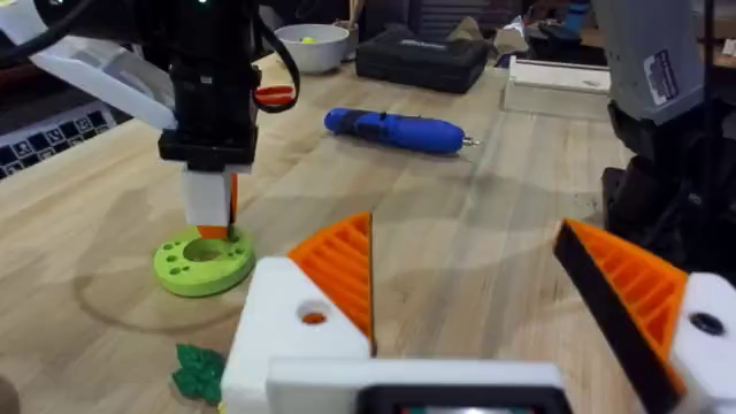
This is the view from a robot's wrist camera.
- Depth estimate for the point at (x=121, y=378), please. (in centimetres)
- Around 31.1 centimetres.
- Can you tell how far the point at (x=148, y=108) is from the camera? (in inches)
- It's 11.9 inches away.
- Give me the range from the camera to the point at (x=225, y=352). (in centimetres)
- Roughly 33.1 centimetres.
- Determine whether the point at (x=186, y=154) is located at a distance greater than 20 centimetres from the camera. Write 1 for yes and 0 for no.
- 1
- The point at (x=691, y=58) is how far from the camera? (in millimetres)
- About 347 millimetres from the camera.
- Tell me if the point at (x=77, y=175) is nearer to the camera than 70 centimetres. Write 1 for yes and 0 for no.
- 1
